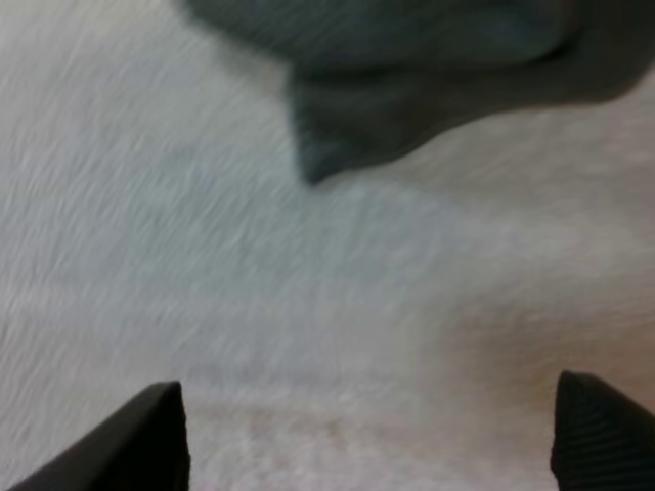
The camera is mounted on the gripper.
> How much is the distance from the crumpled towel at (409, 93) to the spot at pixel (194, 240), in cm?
14.0cm
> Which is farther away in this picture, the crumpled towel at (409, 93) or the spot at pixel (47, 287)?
The spot at pixel (47, 287)
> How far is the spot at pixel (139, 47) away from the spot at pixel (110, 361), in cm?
18.2cm
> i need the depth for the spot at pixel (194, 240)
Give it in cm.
33.8cm
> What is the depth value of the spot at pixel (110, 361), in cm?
34.1cm
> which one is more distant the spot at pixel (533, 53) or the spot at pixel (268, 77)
The spot at pixel (268, 77)
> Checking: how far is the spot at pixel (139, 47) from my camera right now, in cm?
36.8cm
